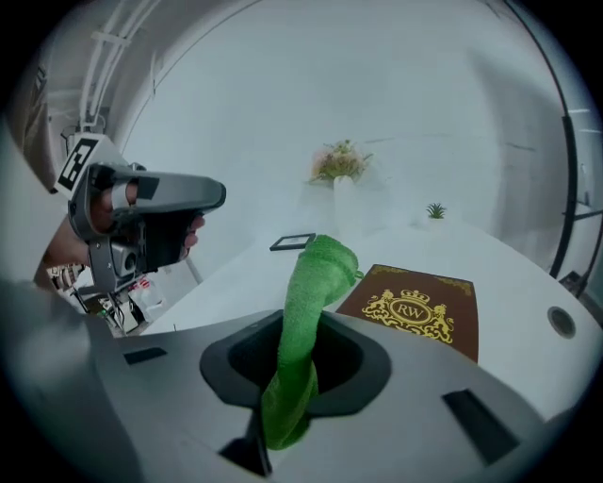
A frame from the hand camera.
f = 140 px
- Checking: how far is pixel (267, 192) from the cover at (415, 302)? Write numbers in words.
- Fifty-eight centimetres
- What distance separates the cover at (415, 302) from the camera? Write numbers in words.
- Thirteen centimetres
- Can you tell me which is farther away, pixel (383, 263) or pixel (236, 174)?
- Pixel (236, 174)
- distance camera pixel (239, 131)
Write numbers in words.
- Forty-nine centimetres
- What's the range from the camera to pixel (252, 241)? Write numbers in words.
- Sixty-eight centimetres
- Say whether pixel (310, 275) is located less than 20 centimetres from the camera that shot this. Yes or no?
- Yes
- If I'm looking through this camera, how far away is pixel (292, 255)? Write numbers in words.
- Forty-six centimetres
